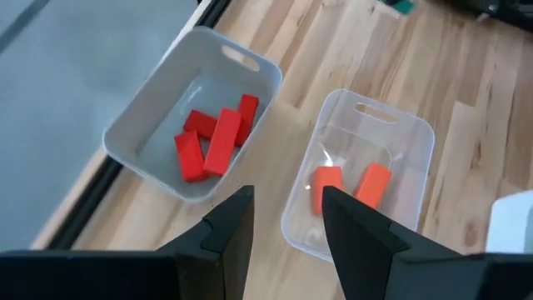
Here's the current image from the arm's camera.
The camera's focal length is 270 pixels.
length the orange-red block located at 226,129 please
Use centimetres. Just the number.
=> 8.8
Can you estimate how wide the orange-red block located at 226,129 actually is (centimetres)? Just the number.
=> 2.8
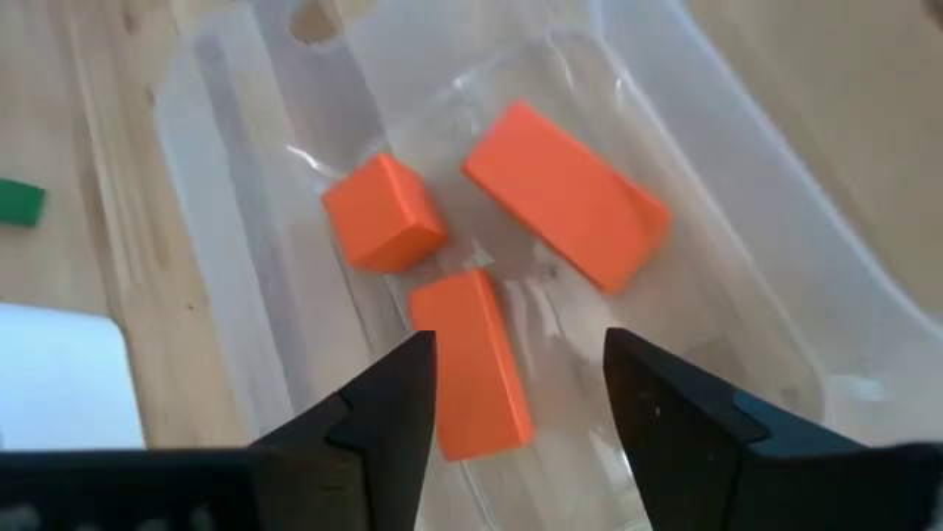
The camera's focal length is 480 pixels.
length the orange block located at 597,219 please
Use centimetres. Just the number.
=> 6.4
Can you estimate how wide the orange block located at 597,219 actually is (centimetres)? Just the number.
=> 2.9
